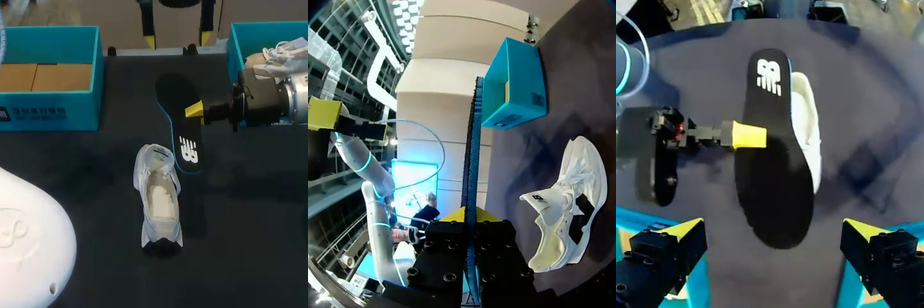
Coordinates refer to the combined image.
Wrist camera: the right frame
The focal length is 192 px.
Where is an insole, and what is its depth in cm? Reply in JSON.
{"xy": [775, 160], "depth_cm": 21.2}
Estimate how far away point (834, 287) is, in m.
0.45
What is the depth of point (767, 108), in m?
0.22
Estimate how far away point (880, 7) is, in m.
1.34
